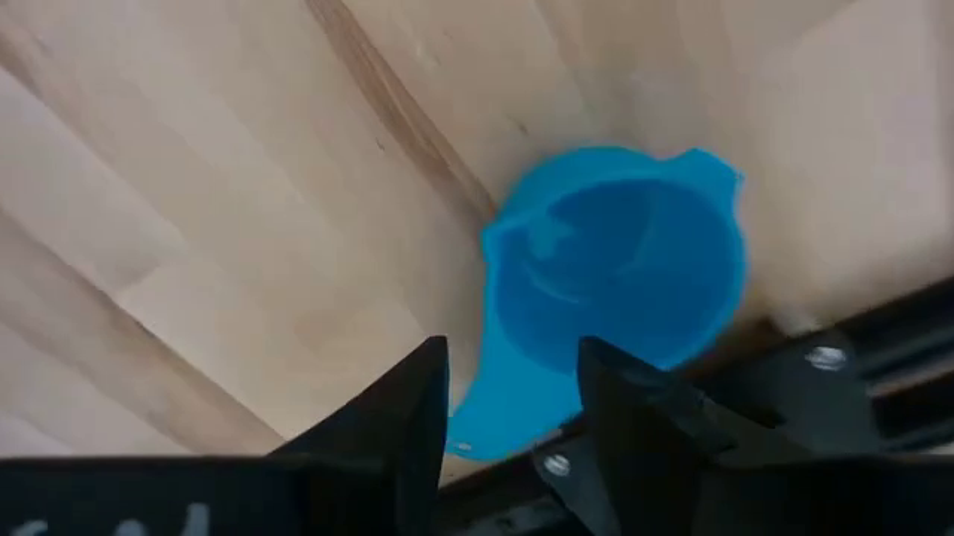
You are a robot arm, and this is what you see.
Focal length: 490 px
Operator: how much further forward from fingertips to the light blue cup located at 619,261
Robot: 0.065 metres
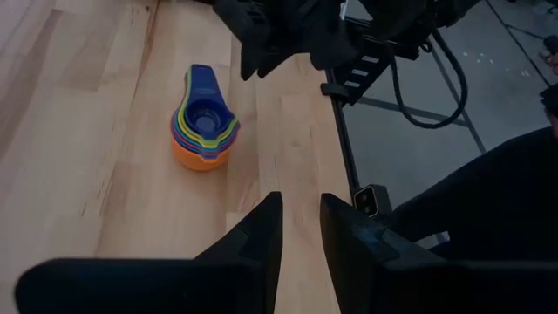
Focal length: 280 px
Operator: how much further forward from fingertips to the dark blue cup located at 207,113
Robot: 0.257 metres
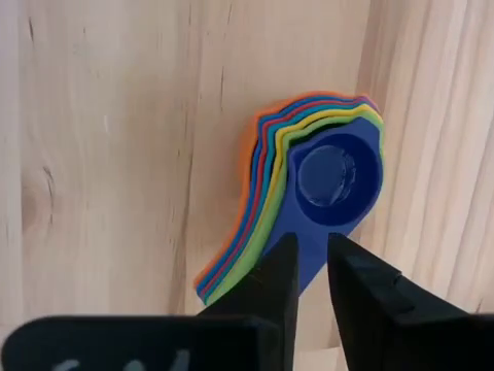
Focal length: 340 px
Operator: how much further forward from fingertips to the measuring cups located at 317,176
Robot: 0.074 metres
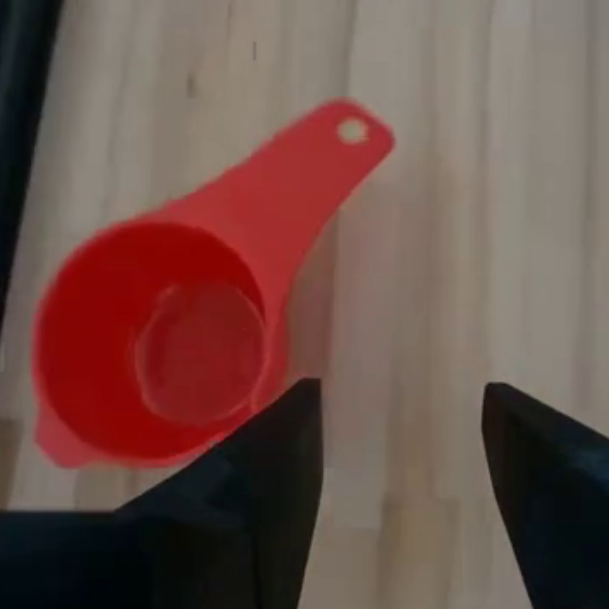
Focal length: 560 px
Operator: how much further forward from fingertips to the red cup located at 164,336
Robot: 0.086 metres
